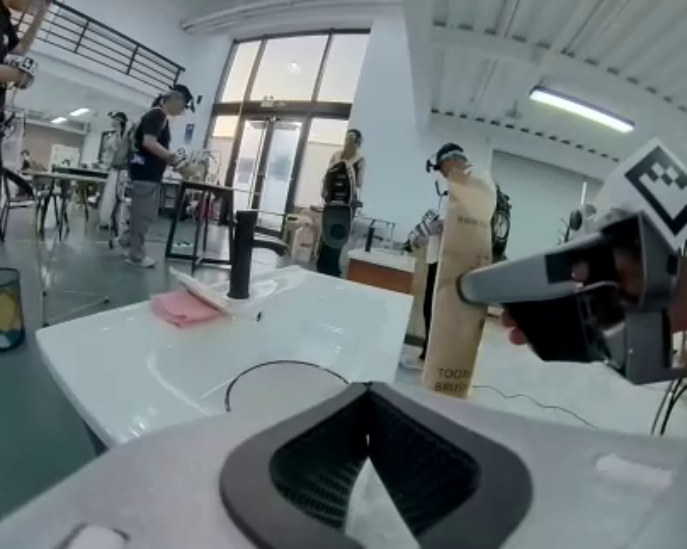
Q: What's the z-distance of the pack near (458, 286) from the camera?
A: 17.2 centimeters
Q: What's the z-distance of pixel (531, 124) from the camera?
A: 279.2 centimeters
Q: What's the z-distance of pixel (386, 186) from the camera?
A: 384.9 centimeters
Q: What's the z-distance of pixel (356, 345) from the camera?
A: 43.2 centimeters
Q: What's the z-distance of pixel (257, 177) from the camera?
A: 485.0 centimeters
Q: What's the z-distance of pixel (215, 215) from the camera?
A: 495.4 centimeters
